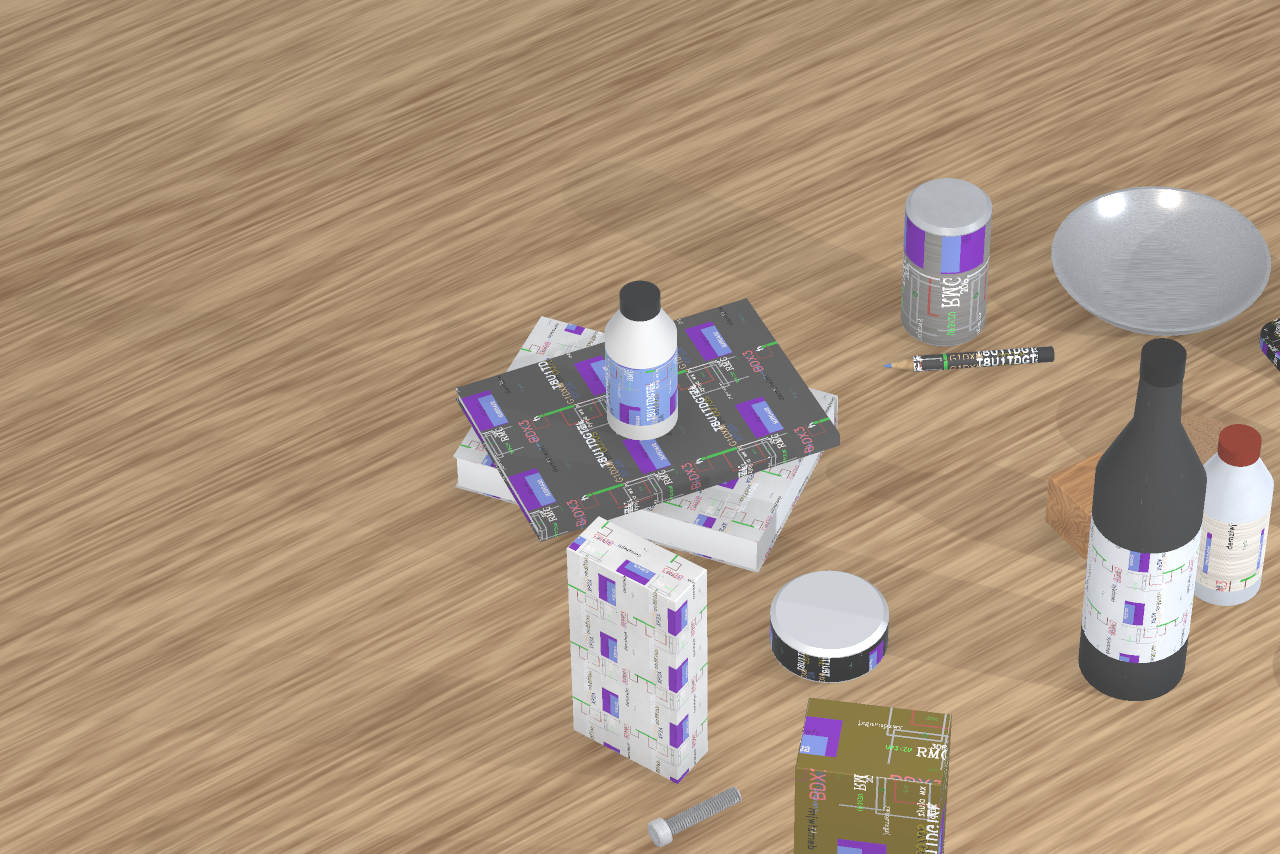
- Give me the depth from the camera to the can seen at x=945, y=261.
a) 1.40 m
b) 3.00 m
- b
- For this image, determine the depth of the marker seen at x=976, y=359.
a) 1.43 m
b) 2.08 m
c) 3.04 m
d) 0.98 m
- c
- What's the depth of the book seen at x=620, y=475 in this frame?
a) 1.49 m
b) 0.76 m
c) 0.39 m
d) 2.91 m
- d
